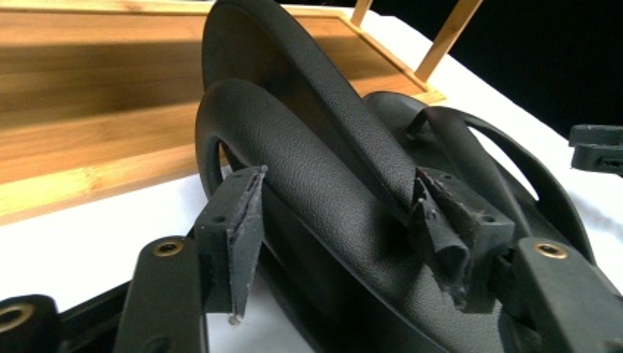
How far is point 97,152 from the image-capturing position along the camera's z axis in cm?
20.1

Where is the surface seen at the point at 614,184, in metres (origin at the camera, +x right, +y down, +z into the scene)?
(0.391, 0.010, 0.408)

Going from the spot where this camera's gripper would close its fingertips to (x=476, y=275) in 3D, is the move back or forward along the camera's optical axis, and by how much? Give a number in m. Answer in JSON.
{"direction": "back", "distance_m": 0.039}

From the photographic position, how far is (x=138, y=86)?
0.825ft

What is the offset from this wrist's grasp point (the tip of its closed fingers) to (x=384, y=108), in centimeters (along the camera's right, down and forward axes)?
(6.0, -7.3, 19.4)

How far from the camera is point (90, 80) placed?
24.0 cm

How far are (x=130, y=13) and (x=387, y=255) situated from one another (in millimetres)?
351

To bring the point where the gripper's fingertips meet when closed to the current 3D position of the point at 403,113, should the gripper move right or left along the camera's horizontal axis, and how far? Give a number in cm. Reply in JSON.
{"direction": "right", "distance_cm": 8.1}

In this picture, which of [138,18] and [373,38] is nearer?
[138,18]

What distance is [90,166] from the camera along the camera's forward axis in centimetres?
18.8

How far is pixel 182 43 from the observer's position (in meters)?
0.31

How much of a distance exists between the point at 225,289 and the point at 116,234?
135 mm

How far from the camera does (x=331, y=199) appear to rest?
0.321 ft

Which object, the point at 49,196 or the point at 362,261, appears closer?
the point at 362,261

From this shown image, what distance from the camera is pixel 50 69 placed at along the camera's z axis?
0.23 meters

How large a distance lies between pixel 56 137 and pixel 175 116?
0.244 ft

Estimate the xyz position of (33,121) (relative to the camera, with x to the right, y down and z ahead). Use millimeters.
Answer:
(-176, -35, 200)

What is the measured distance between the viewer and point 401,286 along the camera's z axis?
92mm

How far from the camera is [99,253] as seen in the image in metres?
0.17

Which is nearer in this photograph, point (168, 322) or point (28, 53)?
point (168, 322)

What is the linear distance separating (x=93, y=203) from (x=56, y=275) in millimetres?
44

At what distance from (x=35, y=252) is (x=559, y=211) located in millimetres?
352

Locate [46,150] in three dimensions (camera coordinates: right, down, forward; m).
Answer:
(-0.160, -0.016, 0.190)

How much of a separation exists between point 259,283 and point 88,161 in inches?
5.08

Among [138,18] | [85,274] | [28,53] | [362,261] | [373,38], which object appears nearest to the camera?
[362,261]

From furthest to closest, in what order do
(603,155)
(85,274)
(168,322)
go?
(603,155), (85,274), (168,322)

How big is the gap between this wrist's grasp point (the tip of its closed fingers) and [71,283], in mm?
140
